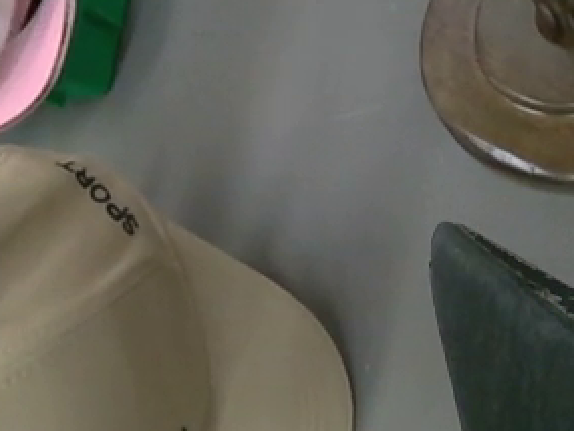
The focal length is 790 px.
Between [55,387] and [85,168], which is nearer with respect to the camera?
[55,387]

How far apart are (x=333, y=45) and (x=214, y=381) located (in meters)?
0.212

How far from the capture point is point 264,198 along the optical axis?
1.505 feet

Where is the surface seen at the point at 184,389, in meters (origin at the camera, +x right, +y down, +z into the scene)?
(-0.042, 0.070, 0.326)

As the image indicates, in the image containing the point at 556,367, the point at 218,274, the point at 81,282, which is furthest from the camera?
the point at 218,274

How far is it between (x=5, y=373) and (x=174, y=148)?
10.73 inches

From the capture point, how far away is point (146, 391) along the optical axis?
11.87 inches

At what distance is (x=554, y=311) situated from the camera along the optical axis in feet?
0.343

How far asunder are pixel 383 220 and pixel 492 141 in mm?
73

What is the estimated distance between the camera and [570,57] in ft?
1.150

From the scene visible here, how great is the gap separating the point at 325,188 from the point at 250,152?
0.198ft

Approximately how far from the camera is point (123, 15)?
56.5cm

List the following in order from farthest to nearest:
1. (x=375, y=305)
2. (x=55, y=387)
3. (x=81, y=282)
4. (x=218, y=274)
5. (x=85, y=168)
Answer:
(x=375, y=305) > (x=218, y=274) > (x=85, y=168) > (x=81, y=282) > (x=55, y=387)

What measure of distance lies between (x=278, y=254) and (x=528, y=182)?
0.143 meters

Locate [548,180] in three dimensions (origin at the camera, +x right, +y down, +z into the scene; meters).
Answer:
(0.114, -0.016, 0.355)

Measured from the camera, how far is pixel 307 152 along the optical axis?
1.477 feet

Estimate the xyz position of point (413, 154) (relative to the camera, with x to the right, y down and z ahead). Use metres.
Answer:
(0.065, -0.032, 0.412)

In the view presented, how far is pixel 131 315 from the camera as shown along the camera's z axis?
0.984 feet

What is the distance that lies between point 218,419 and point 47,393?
0.104 metres

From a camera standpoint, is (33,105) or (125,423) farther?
(33,105)

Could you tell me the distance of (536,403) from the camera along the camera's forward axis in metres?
0.106

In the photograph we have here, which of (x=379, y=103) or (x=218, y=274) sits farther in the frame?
(x=379, y=103)

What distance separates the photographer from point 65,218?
30.5 cm
